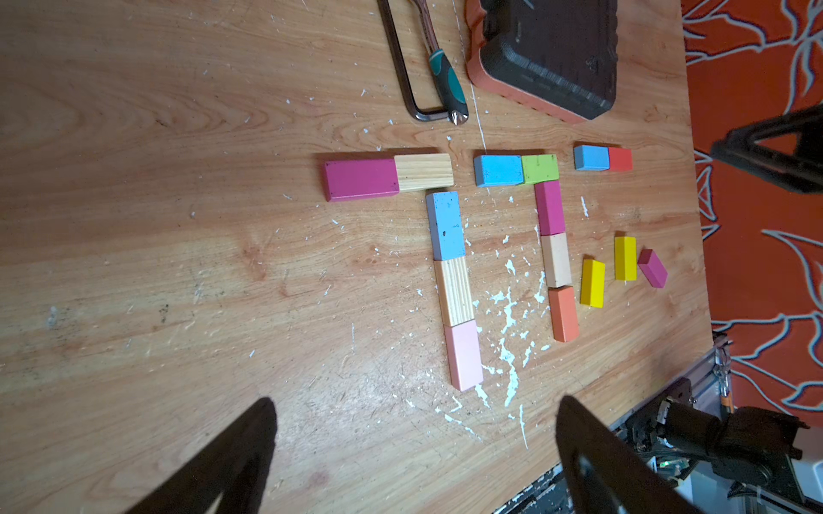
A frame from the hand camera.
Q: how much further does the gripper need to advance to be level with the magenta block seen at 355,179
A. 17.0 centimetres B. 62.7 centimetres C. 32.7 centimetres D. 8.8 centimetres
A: A
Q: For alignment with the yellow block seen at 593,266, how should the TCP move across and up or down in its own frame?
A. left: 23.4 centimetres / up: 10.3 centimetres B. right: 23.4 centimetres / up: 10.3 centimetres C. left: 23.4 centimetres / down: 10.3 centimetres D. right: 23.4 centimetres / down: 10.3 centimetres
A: D
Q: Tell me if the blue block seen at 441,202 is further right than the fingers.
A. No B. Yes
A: B
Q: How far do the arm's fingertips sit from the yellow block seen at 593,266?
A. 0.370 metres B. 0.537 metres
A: A
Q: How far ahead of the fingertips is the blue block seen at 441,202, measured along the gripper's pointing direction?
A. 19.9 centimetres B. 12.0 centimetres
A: A
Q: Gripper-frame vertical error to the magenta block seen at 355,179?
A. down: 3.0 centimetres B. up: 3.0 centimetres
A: B
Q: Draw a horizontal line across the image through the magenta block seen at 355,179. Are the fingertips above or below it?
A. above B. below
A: B
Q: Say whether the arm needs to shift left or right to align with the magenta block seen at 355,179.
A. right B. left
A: B
